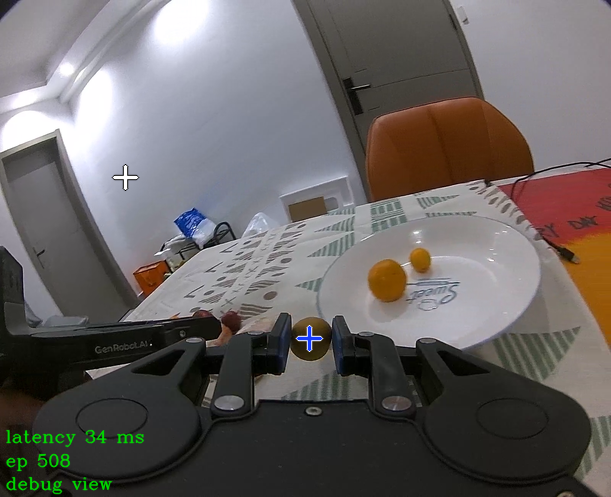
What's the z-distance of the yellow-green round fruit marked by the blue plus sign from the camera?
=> 0.4 feet
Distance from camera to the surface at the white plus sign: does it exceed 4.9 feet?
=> yes
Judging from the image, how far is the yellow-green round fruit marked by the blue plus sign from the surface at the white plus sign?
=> 8.6 feet
